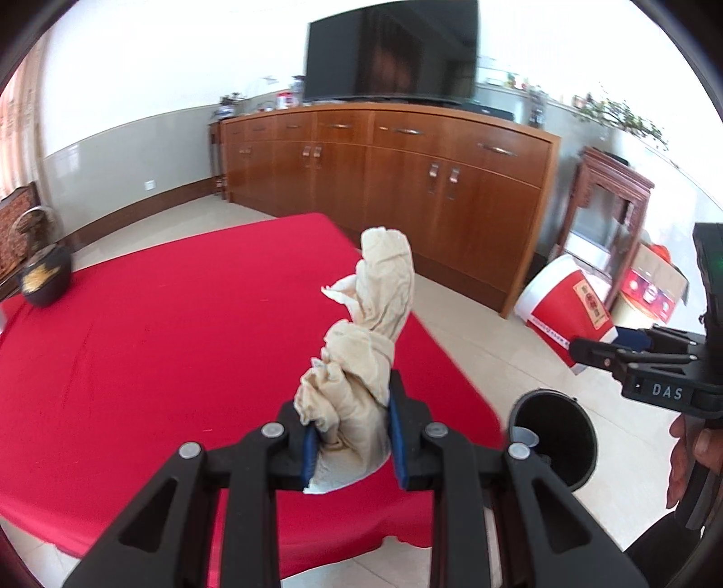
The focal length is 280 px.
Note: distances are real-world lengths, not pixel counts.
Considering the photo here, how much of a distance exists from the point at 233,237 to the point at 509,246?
934 millimetres

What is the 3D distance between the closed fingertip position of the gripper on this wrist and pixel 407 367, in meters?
0.123

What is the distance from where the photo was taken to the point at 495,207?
876 mm

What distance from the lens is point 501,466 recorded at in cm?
6.2

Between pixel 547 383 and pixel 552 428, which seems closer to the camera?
pixel 552 428

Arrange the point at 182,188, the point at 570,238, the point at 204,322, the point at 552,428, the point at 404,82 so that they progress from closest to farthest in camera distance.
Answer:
the point at 204,322
the point at 552,428
the point at 570,238
the point at 404,82
the point at 182,188

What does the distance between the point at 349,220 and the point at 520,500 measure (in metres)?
1.438

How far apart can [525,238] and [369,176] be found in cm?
73.9

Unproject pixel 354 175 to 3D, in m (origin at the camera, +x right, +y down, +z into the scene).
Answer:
(0.005, -0.640, 1.227)

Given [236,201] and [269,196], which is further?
[236,201]

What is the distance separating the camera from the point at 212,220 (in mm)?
1818

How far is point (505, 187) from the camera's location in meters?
0.813

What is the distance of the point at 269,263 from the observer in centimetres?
38.5

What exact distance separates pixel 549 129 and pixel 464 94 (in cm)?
43.1

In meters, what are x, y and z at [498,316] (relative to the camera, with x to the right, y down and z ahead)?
(0.617, 0.037, 1.052)

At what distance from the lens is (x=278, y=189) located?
1651 mm

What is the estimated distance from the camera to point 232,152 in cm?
180.7

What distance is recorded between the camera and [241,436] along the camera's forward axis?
18.0 cm

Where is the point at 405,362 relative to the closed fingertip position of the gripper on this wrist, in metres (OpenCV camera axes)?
(0.049, 0.015, 0.116)

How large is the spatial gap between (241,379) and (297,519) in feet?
0.421

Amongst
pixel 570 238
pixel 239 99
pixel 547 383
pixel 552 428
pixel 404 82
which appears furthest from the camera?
pixel 239 99

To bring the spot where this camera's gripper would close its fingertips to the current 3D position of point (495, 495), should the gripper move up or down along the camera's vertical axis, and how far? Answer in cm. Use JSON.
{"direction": "down", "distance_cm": 2.1}

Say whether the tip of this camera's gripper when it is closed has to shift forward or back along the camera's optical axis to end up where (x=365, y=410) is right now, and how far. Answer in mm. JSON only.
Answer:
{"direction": "back", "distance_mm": 39}

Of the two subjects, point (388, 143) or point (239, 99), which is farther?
point (239, 99)

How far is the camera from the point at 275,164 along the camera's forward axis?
5.097ft

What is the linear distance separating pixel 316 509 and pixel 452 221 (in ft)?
3.573

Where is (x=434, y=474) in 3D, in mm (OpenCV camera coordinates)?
(23, 46, 64)
